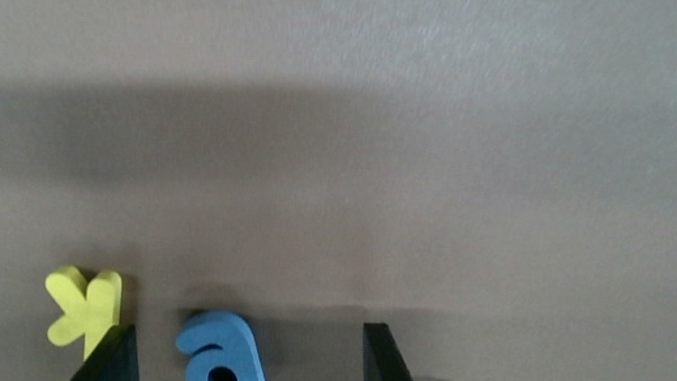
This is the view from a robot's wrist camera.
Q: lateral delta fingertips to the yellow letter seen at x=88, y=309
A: 5.0cm to the left
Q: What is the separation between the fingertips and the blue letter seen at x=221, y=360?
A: 1.0cm
